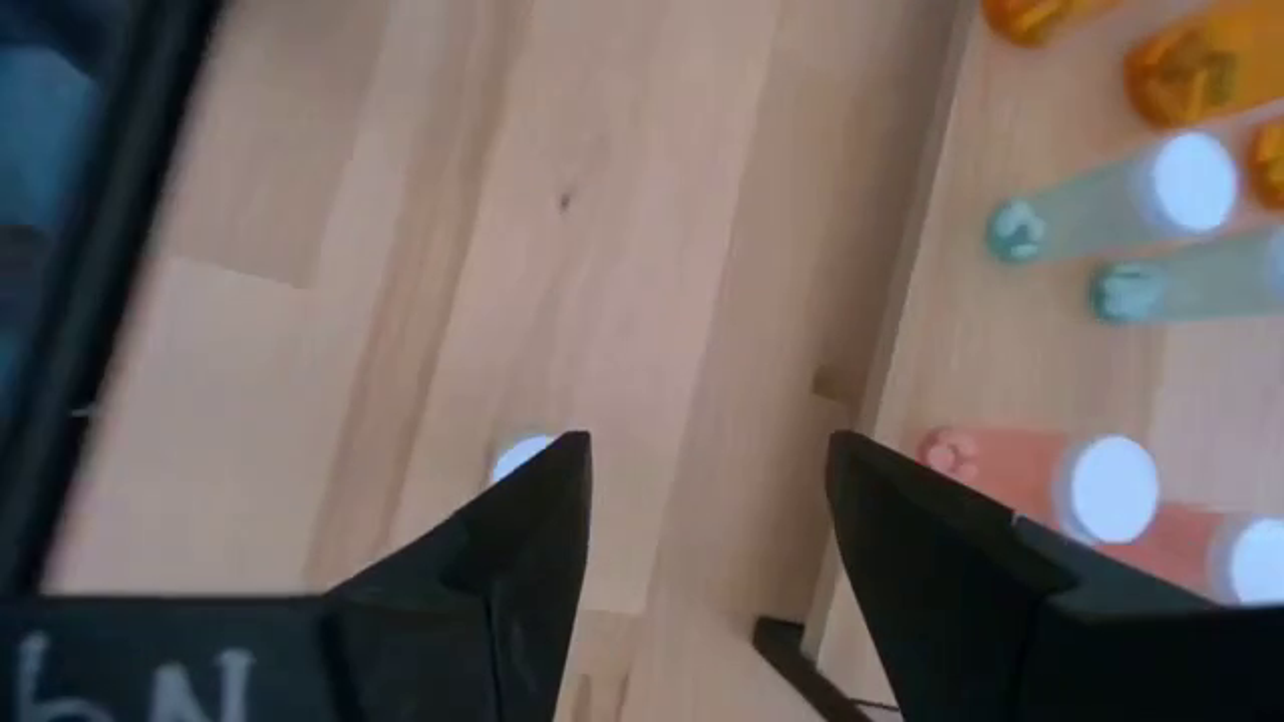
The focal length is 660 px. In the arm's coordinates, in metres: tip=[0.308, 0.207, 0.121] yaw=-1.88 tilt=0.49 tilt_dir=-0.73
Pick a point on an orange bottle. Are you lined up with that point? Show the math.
Orange bottle: pixel (1206, 69)
Going straight down, the gripper lands at: (586, 443)
Error right in the image ≈ 0.201 m
Error up in the image ≈ 0.128 m
Image right, in the arm's axes = (cos(yaw), sin(yaw)) = (cos(-1.88), sin(-1.88)) = (-0.304, -0.953)
Image up, in the arm's axes = (-sin(yaw), cos(yaw)) = (0.953, -0.304)
Move = error right × image right + error up × image up = 0.201 × (-0.304, -0.953) + 0.128 × (0.953, -0.304) = (0.061, -0.230) m
Goal = tip + move = (0.308, 0.207) + (0.061, -0.230) = (0.369, -0.023) m
Length of the move = √(0.061² + (-0.230)²) = 0.238 m
Lined up (within 0.02 m)? 0.238 ≥ 0.02, so no
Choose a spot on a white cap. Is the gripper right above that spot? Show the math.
White cap: pixel (1108, 484)
Going straight down, the gripper lands at: (586, 443)
Error right in the image ≈ 0.116 m
Error up in the image ≈ -0.007 m
Image right, in the arm's axes = (cos(yaw), sin(yaw)) = (cos(-1.88), sin(-1.88)) = (-0.304, -0.953)
Image up, in the arm's axes = (-sin(yaw), cos(yaw)) = (0.953, -0.304)
Move = error right × image right + error up × image up = 0.116 × (-0.304, -0.953) + (-0.007) × (0.953, -0.304) = (-0.042, -0.108) m
Goal = tip + move = (0.308, 0.207) + (-0.042, -0.108) = (0.266, 0.099) m
Length of the move = √((-0.042)² + (-0.108)²) = 0.116 m
Lined up (within 0.02 m)? 0.116 ≥ 0.02, so no
